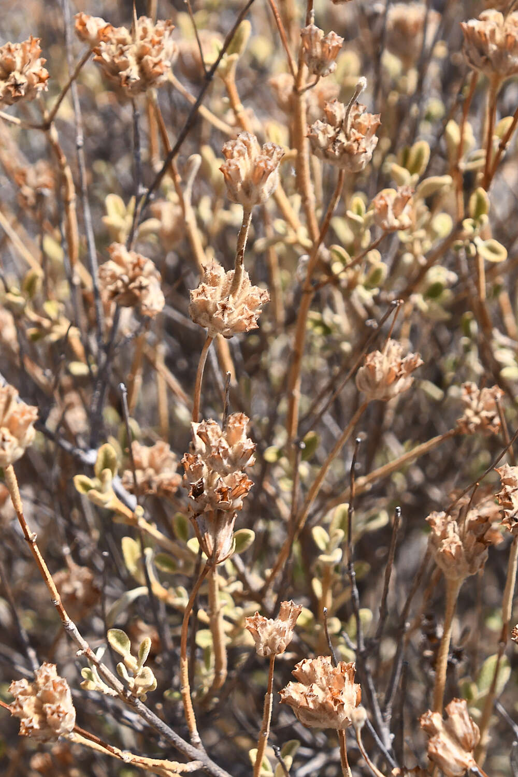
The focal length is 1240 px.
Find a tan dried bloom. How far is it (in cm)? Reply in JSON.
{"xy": [138, 55], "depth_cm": 36.1}
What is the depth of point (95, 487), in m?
0.380
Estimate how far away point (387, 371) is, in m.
0.349
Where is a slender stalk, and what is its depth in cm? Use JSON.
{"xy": [185, 662], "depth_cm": 32.2}
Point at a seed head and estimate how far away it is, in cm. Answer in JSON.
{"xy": [226, 303], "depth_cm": 30.9}
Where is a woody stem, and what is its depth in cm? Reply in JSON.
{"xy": [446, 642], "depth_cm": 33.7}
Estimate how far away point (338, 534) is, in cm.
39.1
